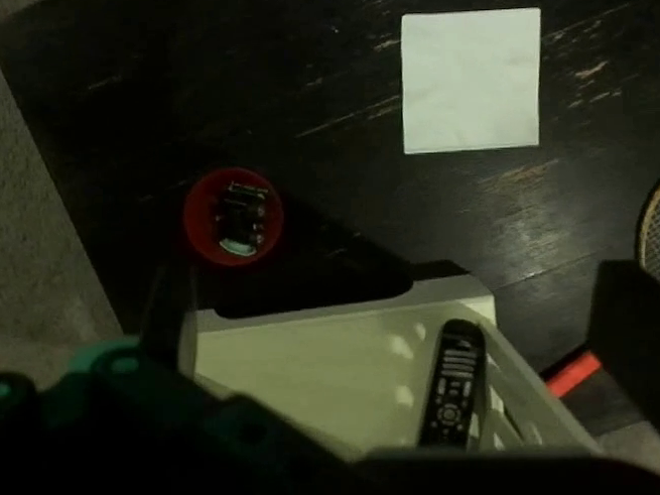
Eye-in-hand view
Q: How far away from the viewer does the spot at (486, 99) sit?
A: about 927 millimeters
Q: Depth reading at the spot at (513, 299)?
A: about 992 millimeters
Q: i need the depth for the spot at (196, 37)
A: about 882 millimeters
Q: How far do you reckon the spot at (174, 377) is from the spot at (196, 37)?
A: about 828 millimeters
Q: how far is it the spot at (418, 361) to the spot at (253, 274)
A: about 233 millimeters
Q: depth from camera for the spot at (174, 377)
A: about 114 millimeters
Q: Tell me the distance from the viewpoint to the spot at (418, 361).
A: about 906 millimeters
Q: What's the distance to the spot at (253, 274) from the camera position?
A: about 956 millimeters
